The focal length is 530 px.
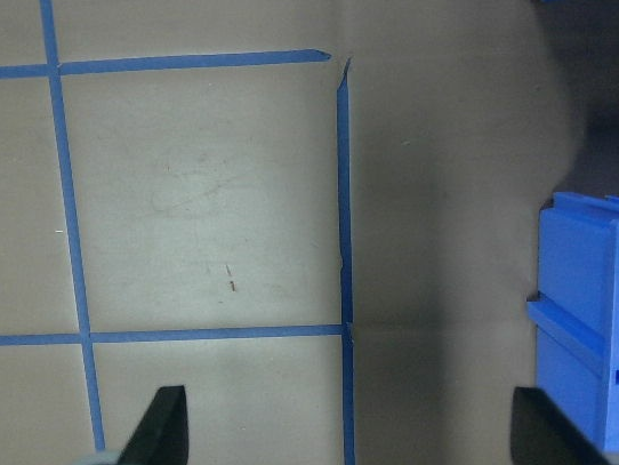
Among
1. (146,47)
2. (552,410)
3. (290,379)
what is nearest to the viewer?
(552,410)

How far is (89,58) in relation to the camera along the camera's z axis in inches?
17.19

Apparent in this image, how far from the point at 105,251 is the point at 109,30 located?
0.621 ft

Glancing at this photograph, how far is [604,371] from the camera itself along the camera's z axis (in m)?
0.37

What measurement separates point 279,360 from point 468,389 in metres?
0.18

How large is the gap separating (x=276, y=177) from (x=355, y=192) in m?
0.07

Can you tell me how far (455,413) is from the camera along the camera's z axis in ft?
1.62

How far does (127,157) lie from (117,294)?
0.409ft

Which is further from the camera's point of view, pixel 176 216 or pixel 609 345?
pixel 176 216

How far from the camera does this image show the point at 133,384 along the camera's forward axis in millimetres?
493

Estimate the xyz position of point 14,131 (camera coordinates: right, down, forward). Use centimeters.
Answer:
(-25.5, -8.7, 44.8)

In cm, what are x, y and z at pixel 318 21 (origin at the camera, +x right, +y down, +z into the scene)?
(0.7, -17.2, 43.0)

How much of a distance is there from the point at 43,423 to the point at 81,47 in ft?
1.15

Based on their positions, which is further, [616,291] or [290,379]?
[290,379]

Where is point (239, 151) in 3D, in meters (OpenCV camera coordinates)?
(-0.060, -0.070, 0.451)

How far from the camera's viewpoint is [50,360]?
1.604 ft

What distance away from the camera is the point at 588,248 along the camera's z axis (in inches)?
15.05

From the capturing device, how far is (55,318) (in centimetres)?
48.1

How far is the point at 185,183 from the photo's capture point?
0.46m

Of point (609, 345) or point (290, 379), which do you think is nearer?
point (609, 345)

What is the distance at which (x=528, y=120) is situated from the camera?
0.45 metres

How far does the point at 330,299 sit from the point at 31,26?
1.127 ft

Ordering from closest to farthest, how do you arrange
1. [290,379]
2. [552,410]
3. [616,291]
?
[552,410] < [616,291] < [290,379]
